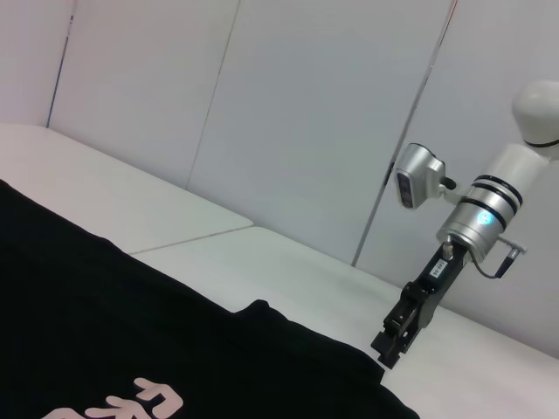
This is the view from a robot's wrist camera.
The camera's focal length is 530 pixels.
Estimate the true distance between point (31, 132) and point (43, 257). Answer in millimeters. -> They're about 595 mm apart.
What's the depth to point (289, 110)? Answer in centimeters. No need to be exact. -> Point (289, 110) sits about 94 cm away.
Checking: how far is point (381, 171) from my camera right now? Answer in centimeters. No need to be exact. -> 89 cm.
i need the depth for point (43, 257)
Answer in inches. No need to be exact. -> Depth: 22 in.
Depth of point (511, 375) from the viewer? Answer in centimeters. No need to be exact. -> About 68 cm from the camera.
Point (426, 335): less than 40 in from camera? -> Yes
